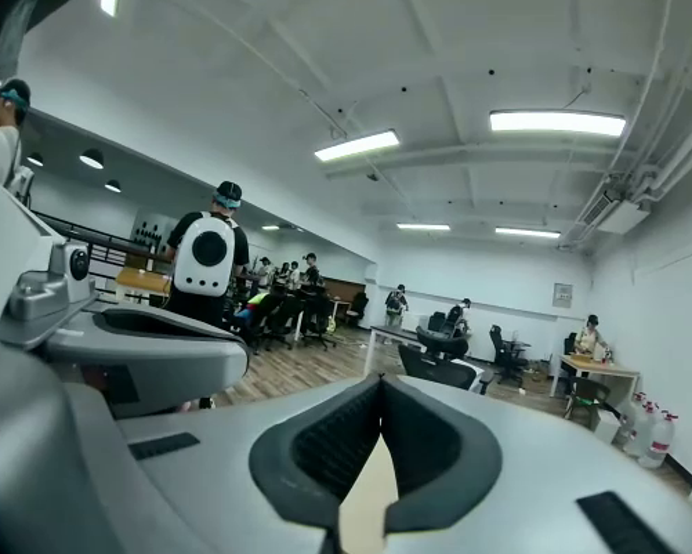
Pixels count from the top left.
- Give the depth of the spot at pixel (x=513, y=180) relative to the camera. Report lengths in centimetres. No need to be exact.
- Estimated at 263 centimetres.
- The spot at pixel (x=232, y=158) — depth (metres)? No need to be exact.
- Maybe 2.82 metres.
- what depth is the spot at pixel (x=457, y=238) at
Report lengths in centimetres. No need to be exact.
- 495 centimetres or so.
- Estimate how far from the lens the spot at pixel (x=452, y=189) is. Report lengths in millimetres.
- I'd say 3594 millimetres.
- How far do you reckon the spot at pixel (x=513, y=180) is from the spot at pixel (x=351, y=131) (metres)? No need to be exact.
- Somewhere around 2.85 metres.
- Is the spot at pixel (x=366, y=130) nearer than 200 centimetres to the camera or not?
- nope
